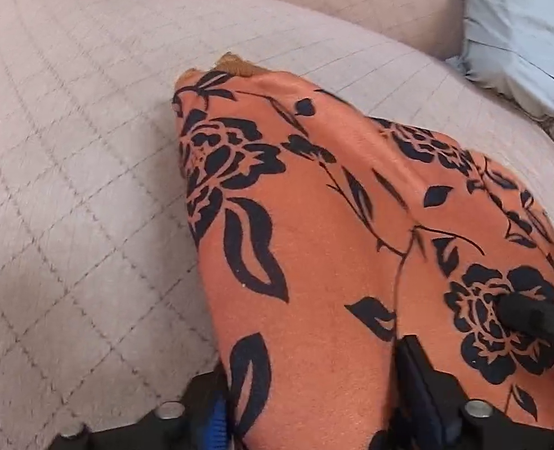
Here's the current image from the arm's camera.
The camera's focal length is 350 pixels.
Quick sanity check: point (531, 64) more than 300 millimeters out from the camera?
Yes.
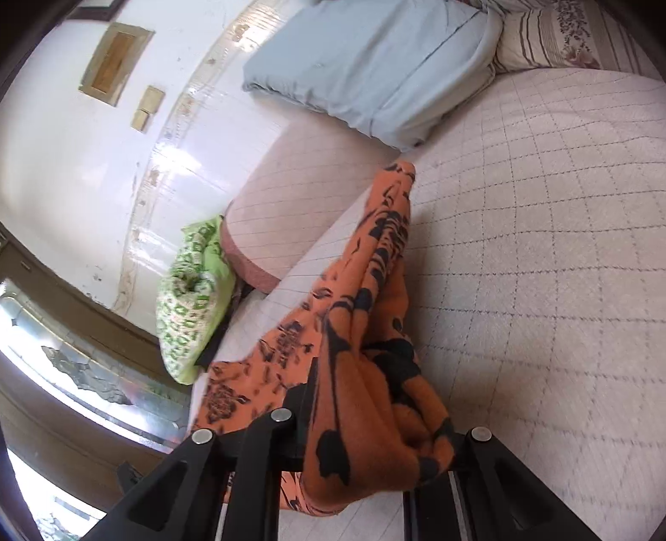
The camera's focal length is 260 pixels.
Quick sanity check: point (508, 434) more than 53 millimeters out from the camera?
Yes.
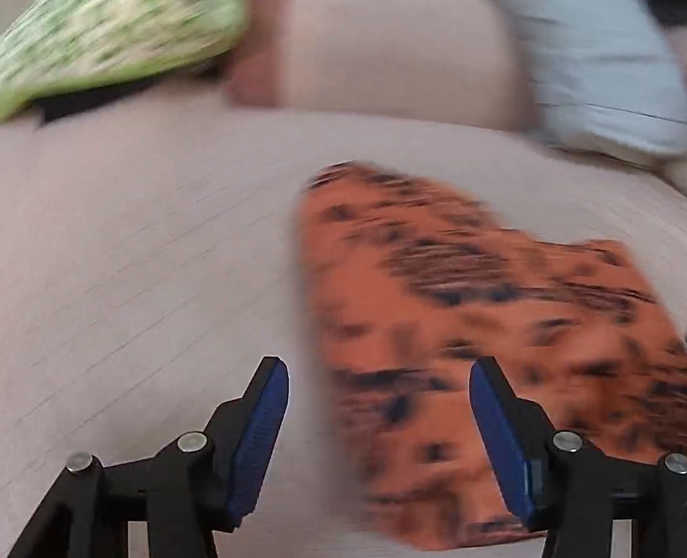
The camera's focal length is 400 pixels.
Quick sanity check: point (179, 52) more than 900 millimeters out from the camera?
No.
